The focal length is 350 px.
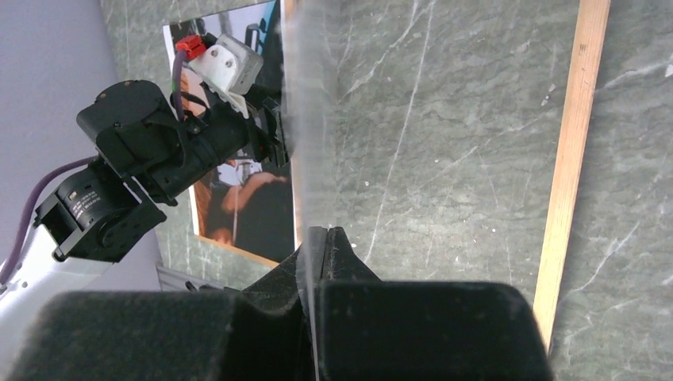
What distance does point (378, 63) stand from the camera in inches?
15.71

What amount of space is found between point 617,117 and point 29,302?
53.3cm

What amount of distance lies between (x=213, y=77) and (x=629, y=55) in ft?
1.160

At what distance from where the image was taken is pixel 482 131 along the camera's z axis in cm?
35.1

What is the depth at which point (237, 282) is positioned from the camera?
679 millimetres

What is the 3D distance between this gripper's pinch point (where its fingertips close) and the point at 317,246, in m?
0.036

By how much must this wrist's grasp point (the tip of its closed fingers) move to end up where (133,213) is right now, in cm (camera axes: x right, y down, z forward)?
(-18.7, 0.4, 16.6)

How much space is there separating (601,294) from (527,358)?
383 mm

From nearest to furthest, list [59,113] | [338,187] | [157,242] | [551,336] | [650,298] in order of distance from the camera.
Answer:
1. [650,298]
2. [551,336]
3. [338,187]
4. [59,113]
5. [157,242]

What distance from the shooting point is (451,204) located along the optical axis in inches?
15.32

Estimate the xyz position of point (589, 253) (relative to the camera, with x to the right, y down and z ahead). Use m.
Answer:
(0.233, 0.061, 0.321)

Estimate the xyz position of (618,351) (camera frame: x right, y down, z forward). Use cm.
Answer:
(26.5, 15.6, 32.7)

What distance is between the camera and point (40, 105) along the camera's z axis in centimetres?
67.1

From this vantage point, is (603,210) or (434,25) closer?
(603,210)

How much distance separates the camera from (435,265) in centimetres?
41.8

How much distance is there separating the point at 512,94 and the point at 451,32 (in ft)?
0.286

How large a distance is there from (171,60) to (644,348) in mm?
773

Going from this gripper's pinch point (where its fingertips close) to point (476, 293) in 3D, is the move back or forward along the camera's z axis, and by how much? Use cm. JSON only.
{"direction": "back", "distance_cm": 11.6}

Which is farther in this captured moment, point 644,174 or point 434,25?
point 434,25

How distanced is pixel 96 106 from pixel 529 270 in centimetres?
43.3

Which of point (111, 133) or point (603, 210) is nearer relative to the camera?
point (111, 133)

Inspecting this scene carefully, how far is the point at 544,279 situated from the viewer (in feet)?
1.141

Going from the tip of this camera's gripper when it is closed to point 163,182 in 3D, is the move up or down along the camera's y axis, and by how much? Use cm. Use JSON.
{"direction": "up", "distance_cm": 2.5}

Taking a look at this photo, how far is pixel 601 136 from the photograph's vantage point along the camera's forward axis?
29.6 centimetres

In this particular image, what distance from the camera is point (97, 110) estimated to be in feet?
0.917

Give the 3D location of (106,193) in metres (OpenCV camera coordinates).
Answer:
(-0.214, 0.004, 0.309)

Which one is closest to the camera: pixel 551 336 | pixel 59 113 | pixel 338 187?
pixel 551 336
